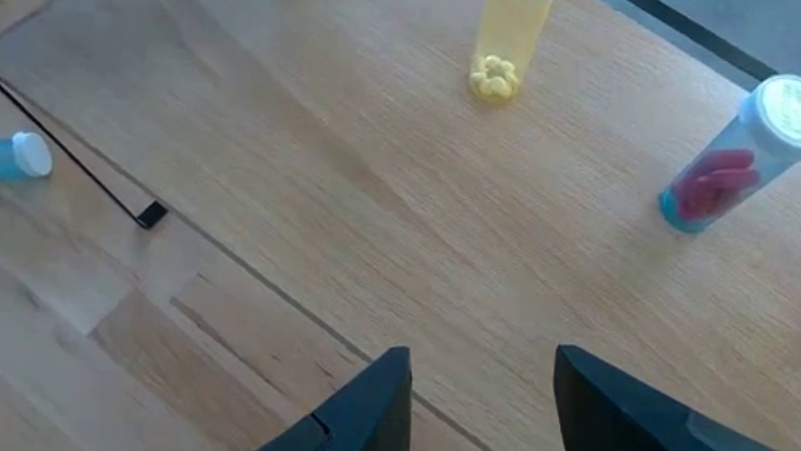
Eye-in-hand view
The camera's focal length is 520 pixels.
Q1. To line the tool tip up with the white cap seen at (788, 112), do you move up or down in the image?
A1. Go up.

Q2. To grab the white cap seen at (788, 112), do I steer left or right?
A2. Right for the white cap seen at (788, 112).

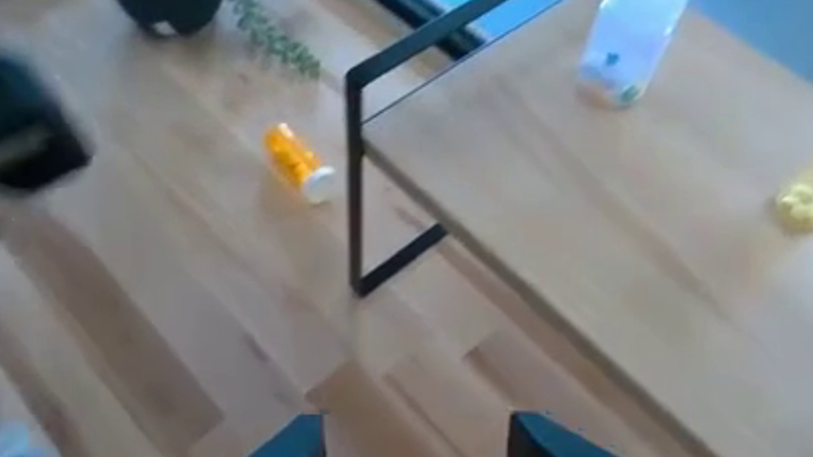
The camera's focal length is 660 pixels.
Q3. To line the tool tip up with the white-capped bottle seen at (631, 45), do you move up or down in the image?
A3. Go up.

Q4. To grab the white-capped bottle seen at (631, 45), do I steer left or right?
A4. Right for the white-capped bottle seen at (631, 45).

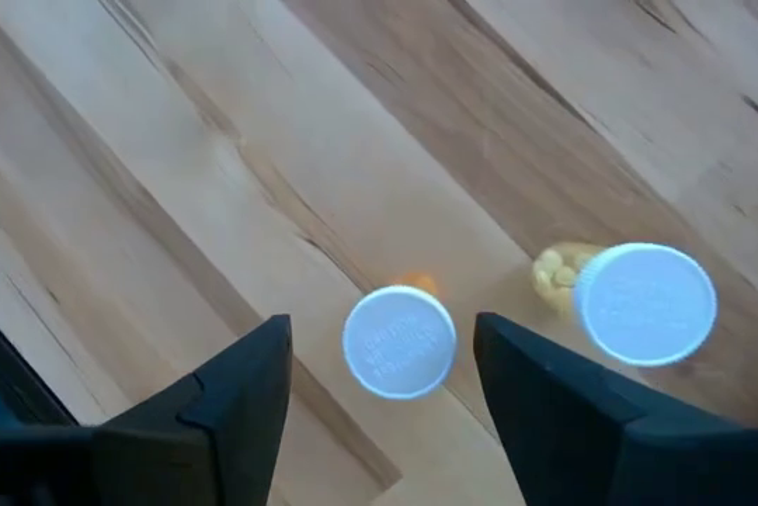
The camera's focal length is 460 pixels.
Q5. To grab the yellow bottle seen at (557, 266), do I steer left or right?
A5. Right for the yellow bottle seen at (557, 266).

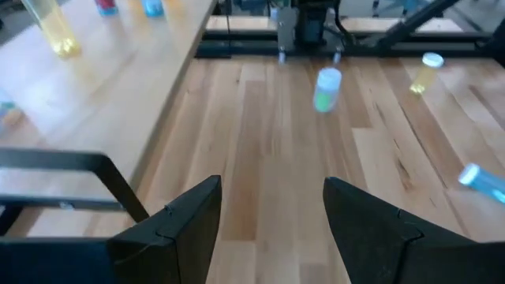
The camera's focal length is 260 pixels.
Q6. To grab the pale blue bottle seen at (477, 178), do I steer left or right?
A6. Right for the pale blue bottle seen at (477, 178).

